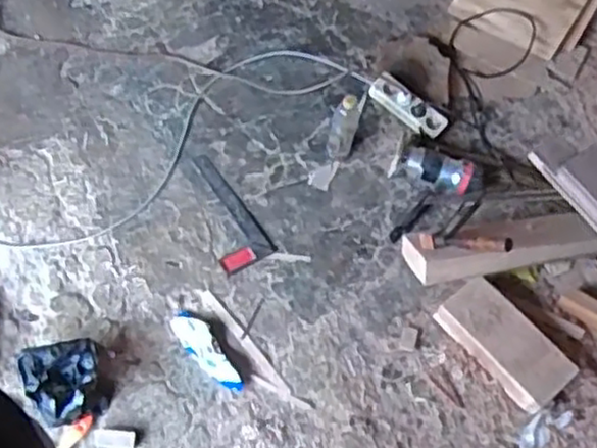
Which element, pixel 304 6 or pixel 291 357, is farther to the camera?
pixel 304 6

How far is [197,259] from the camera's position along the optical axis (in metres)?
1.554

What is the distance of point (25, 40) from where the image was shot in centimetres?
178.1

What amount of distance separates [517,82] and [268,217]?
0.768 m

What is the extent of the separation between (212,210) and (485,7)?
3.113 ft

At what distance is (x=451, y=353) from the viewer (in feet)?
4.979

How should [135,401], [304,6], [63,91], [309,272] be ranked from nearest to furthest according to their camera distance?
[135,401]
[309,272]
[63,91]
[304,6]

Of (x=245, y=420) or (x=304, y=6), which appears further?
(x=304, y=6)

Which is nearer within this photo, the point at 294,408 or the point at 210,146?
the point at 294,408

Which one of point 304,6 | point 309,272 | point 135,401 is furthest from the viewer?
point 304,6

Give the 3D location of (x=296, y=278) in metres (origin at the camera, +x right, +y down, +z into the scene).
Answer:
(-0.006, 0.115, 1.563)

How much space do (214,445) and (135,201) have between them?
55.3 cm

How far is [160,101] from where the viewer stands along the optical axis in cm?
174.4

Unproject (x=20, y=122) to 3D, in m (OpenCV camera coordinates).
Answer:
(-0.649, -0.236, 1.666)

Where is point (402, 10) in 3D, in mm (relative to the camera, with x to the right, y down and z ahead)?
(290, -601, 2099)

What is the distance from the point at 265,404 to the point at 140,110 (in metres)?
0.764

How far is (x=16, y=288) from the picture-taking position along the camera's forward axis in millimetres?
1468

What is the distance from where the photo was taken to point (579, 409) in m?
1.444

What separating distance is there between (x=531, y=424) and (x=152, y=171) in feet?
3.079

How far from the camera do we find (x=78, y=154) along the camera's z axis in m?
1.640

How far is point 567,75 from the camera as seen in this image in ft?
6.448

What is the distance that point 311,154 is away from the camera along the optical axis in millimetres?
1731

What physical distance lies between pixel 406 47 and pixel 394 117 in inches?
9.28
